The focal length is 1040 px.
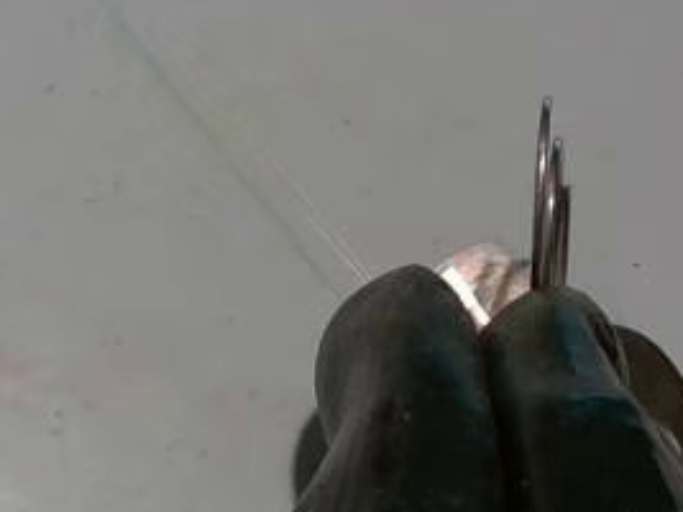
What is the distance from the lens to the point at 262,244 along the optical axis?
0.12 meters

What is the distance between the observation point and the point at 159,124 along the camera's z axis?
0.426 feet

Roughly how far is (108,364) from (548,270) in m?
0.06

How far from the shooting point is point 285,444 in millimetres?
107

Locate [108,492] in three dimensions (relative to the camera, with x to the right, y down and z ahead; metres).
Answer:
(-0.022, 0.023, 0.098)

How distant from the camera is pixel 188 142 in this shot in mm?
129

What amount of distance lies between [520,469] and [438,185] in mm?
70

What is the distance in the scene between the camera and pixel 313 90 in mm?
142

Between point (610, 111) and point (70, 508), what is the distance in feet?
0.34

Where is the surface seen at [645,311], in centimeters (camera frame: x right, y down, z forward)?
(4.1, 0.7, 13.6)

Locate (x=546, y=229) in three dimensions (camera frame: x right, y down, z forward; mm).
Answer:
(28, -3, 138)

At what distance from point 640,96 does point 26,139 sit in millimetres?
97

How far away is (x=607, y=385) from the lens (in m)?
0.08

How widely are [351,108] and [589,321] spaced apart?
5.4cm

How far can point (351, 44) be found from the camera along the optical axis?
15.1 centimetres

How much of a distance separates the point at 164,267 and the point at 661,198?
0.08 m

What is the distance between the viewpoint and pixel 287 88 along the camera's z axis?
5.56 inches

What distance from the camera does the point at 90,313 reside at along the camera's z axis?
0.11 meters
